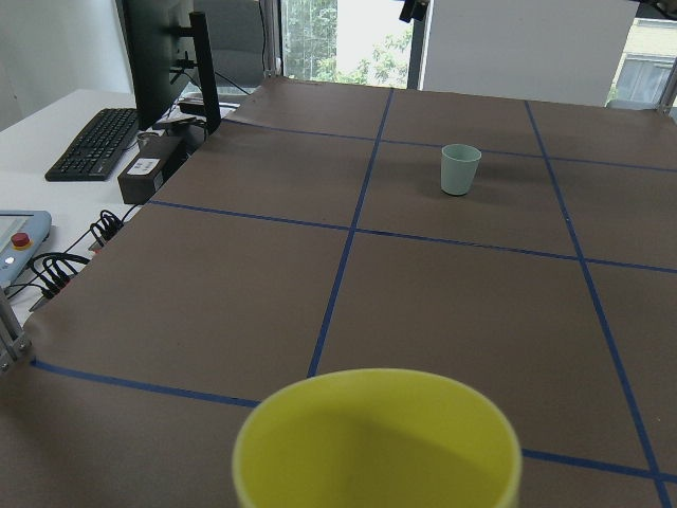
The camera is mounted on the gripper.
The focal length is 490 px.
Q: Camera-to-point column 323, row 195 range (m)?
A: approximately 0.986 meters
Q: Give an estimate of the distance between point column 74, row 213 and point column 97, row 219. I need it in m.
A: approximately 0.062 meters
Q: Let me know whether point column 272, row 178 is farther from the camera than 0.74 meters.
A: yes
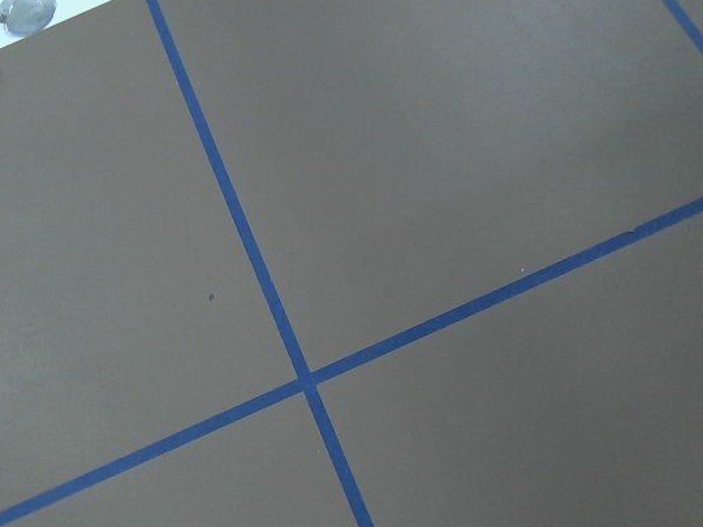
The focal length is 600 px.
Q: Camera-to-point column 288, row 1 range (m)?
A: approximately 0.547 meters
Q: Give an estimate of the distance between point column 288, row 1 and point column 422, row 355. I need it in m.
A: approximately 0.338 meters
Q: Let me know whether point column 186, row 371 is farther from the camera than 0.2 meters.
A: yes
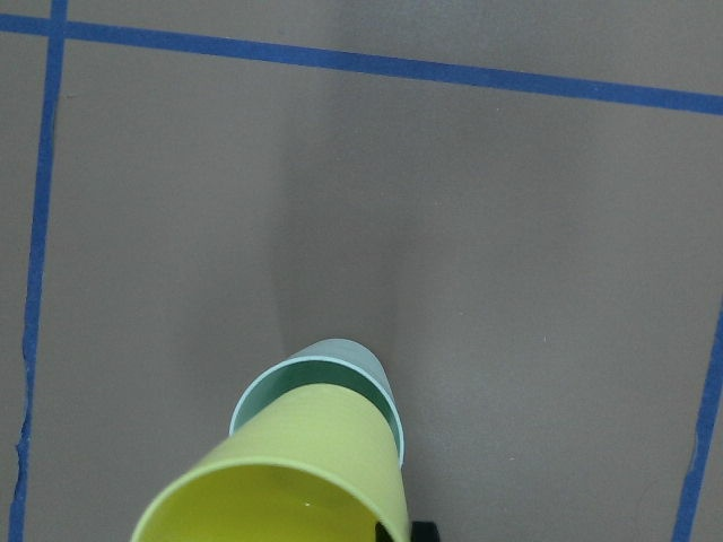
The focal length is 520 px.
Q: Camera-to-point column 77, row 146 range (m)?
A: approximately 0.311 meters
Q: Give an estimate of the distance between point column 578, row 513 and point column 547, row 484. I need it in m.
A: approximately 0.025 meters
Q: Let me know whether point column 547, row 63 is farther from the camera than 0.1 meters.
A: yes
